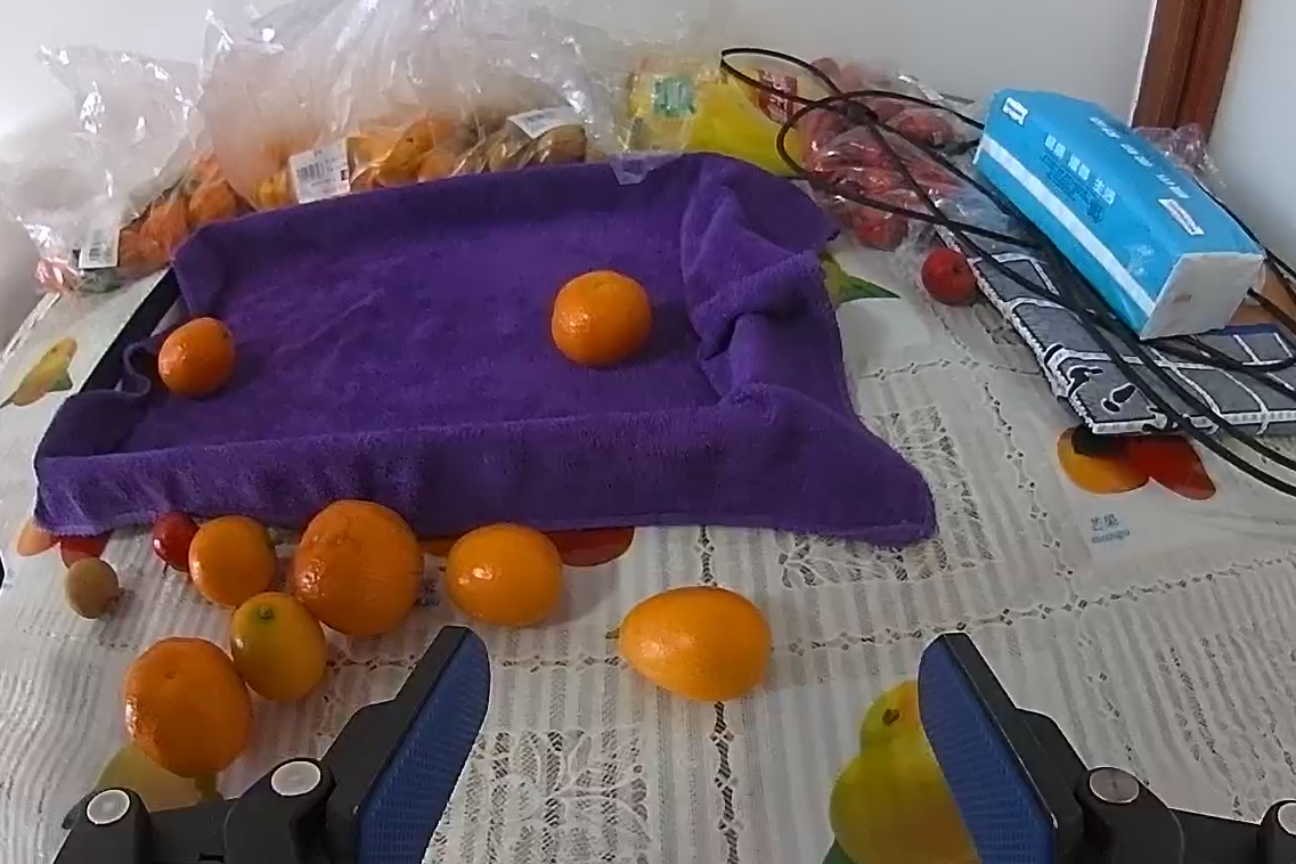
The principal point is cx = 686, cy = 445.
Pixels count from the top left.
**Using the camera axes x right, y down, z forward, what are the x, y, z coordinates of the oval kumquat in millimeters?**
-2, 49, 181

**Estimate the camera-relative 3D coordinates of the blue tissue pack. Units: millimeters. Axes: x right, y down, z forward.**
195, -116, 274

